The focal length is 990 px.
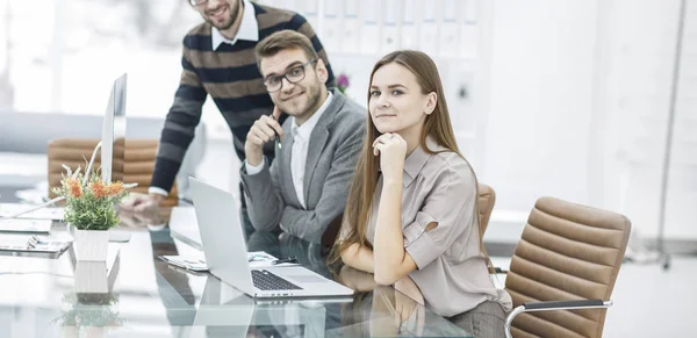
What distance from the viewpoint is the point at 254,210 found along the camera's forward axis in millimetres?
3139

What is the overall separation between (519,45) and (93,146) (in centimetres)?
373

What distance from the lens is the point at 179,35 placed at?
669 centimetres

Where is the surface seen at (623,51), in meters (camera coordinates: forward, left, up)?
(6.44, -1.78, 0.76)

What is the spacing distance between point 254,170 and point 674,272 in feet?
12.9

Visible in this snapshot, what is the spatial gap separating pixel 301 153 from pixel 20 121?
3621 mm

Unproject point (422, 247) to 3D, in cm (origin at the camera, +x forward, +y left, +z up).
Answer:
(229, -17, -18)

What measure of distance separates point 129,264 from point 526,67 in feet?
15.3

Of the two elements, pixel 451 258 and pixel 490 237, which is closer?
pixel 451 258

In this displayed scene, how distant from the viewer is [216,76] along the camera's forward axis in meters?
3.75

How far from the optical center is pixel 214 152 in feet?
21.4

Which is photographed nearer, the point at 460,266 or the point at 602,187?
the point at 460,266

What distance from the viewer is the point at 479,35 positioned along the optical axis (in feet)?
20.6

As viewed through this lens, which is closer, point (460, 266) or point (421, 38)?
point (460, 266)

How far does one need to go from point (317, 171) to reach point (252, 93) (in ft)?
2.57

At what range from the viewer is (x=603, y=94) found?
656cm

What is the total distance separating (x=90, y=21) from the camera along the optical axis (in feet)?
21.8

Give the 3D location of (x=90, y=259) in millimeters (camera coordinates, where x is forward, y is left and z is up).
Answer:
(2355, 613, -215)

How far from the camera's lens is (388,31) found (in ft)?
20.5

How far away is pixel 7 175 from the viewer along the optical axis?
496cm

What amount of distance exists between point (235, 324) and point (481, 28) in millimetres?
4632
